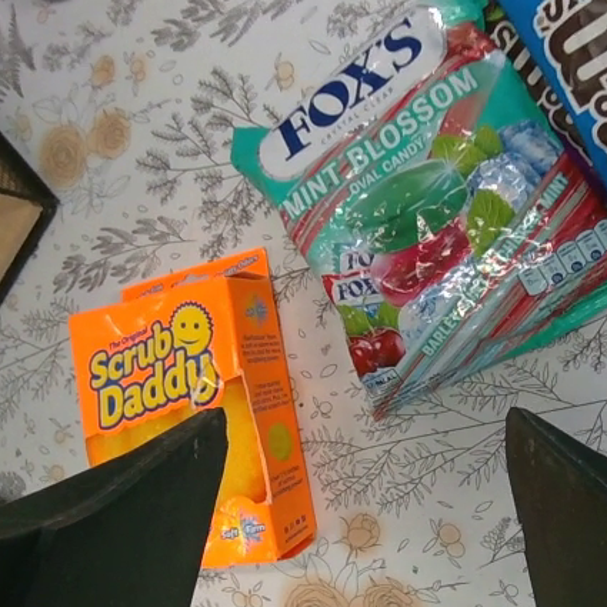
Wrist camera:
Turning the image 90 degrees clockwise, in which half would the orange box at <192, 342> land, top or bottom?
Answer: top
In normalised coordinates running from -1 at the left edge to +1 at the right edge, is the orange box at <192, 342>'s horizontal coordinate positive or negative?
Answer: negative
